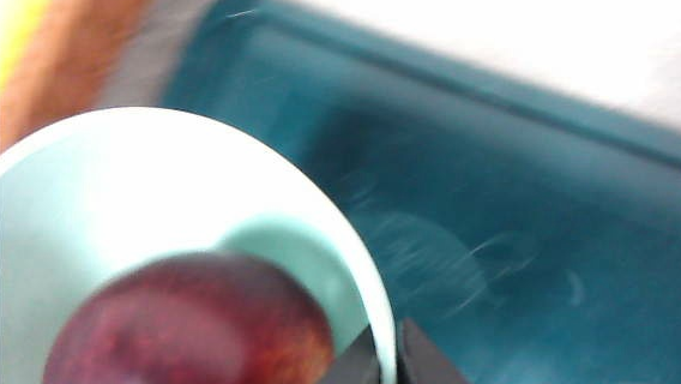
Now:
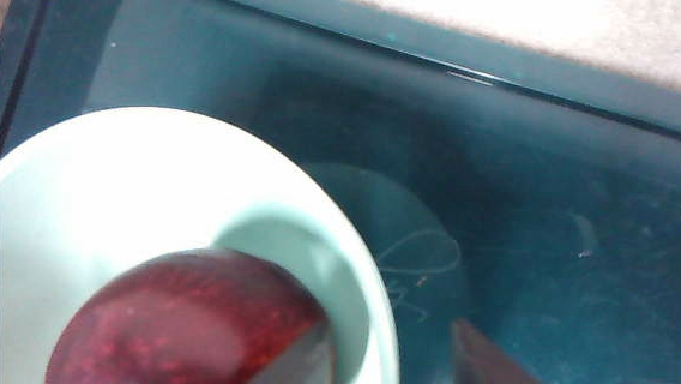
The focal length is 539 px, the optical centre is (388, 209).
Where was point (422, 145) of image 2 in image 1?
[505, 170]
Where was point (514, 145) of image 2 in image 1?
[578, 174]
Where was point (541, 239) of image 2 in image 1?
[595, 246]
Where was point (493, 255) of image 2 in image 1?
[557, 256]
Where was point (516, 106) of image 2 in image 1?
[580, 145]
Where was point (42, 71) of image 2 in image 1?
[203, 95]
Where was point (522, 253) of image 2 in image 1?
[580, 256]
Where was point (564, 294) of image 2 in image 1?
[611, 289]
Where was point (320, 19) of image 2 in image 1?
[432, 71]
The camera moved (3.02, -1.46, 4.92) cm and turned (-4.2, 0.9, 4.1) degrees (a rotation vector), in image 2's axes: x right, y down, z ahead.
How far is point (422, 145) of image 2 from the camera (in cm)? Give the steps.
Match in image 1: (505, 170)
Lens distortion: small
Corrected for the turn = (505, 170) rotated by (4.2, -0.9, -4.1) degrees = (493, 122)
Parallax in x = 493 − 422 = 71 px
Pixels from centre = 493 − 388 = 105 px
Depth = (focal length × move right − pixels from centre × move ahead) ÷ parallax = (539 × 3.02 − 105 × 4.92) ÷ 71 = (1627.78 − 516.6) ÷ 71 = 1111.18 ÷ 71 = 15.7 cm
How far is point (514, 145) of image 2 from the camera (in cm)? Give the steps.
Match in image 1: (578, 174)
Lens distortion: small
Corrected for the turn = (578, 174) rotated by (4.2, -0.9, -4.1) degrees = (566, 121)
Parallax in x = 566 − 514 = 52 px
Pixels from centre = 566 − 388 = 178 px
Depth = (focal length × move right − pixels from centre × move ahead) ÷ parallax = (539 × 3.02 − 178 × 4.92) ÷ 52 = (1627.78 − 875.76) ÷ 52 = 752.02 ÷ 52 = 14.5 cm
